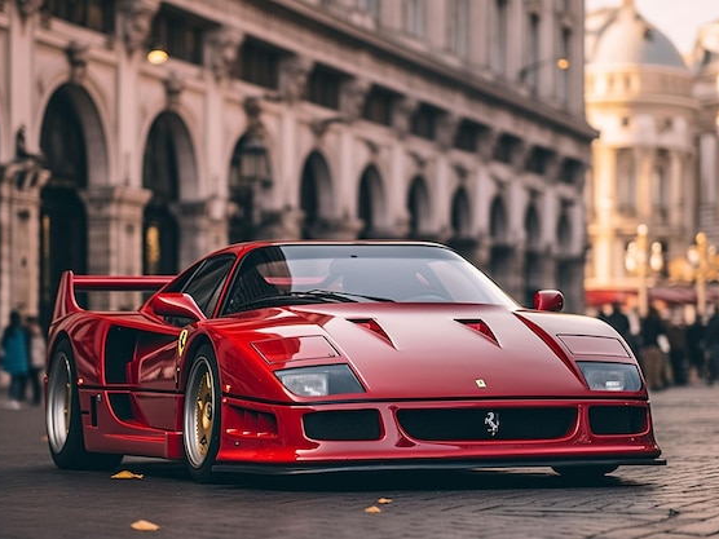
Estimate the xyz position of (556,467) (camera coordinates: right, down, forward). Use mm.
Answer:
(916, 919, 8786)

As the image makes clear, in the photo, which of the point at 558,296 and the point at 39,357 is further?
the point at 39,357

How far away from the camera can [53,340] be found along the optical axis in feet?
36.7

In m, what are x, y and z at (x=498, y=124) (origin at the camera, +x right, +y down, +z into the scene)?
(4.09, -4.26, 55.71)

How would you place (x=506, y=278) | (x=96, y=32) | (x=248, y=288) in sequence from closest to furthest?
(x=248, y=288)
(x=96, y=32)
(x=506, y=278)

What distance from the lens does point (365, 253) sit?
9.91 metres

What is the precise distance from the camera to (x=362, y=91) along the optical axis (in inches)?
1767

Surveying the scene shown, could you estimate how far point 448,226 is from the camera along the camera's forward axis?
51.0 m

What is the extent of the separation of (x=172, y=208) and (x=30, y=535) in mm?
30458

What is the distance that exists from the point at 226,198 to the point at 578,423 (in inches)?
1159

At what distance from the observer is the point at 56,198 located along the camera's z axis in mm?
33377

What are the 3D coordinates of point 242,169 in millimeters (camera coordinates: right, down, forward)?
(-2030, -1727, 32802)

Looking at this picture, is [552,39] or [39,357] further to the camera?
[552,39]

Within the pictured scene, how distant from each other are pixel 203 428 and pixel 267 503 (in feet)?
3.75

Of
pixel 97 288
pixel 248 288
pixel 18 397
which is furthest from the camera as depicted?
pixel 18 397

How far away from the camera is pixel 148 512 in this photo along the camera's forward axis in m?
7.79

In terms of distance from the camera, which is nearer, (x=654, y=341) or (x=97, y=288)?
(x=97, y=288)

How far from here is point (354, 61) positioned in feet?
145

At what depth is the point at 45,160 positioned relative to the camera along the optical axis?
3216 centimetres

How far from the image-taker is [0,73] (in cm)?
2963

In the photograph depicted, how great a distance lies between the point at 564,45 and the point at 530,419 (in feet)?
194

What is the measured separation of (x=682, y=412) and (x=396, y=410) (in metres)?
14.0

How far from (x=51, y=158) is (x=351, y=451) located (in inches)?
982
